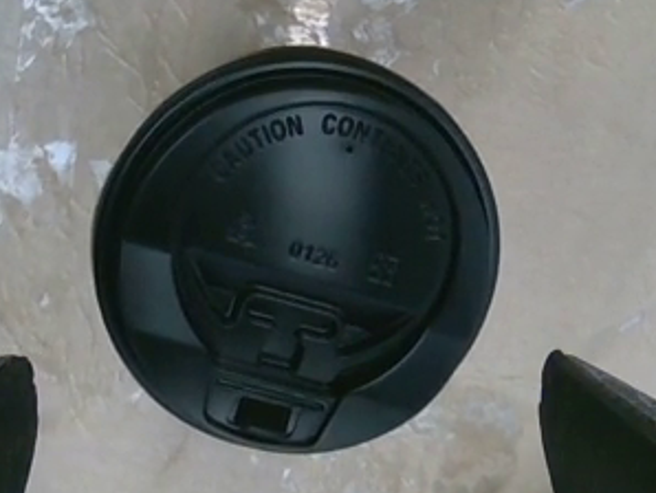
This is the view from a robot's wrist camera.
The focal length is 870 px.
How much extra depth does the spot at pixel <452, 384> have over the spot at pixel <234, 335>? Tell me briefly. by 12.2 cm
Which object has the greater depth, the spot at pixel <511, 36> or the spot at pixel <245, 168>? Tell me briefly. My answer is the spot at pixel <511, 36>.
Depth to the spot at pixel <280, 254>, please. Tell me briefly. Roughly 18.0 cm from the viewpoint.
